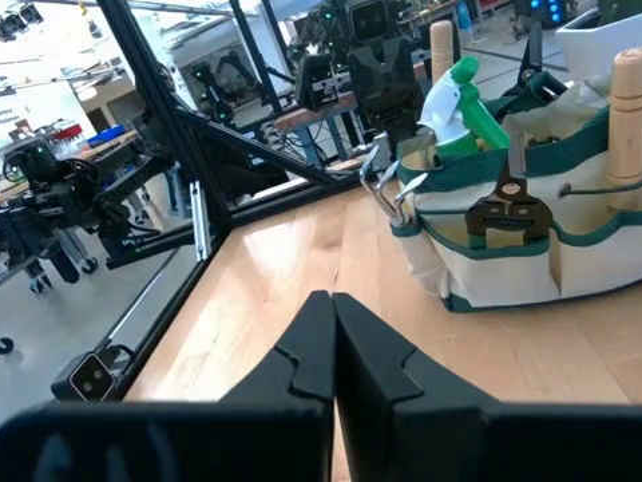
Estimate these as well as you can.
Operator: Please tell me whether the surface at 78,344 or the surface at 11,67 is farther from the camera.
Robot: The surface at 11,67.
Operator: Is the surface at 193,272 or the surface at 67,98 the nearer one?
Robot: It looks like the surface at 193,272 is nearer.
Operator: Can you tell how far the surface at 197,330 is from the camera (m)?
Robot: I'd estimate 0.51 m.
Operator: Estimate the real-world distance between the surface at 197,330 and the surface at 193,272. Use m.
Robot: Looks like 0.19 m.
